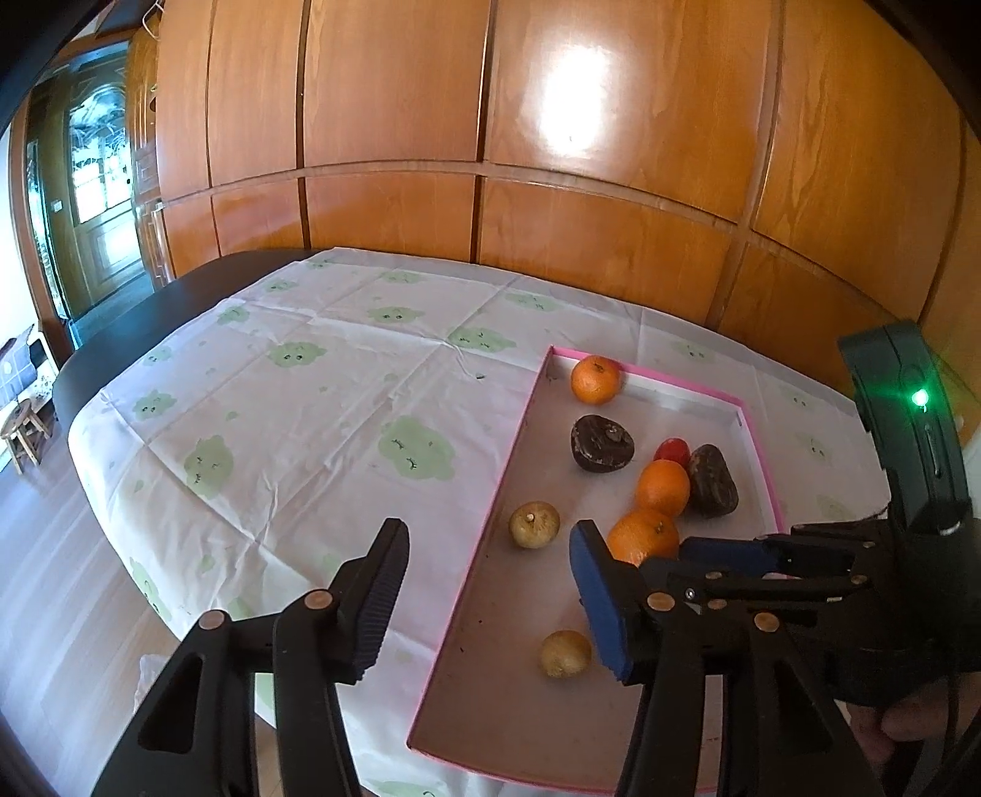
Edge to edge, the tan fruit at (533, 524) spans 2.7 centimetres.
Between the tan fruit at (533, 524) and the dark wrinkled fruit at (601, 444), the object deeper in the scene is the dark wrinkled fruit.
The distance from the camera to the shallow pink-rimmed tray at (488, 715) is 13.4 centimetres.
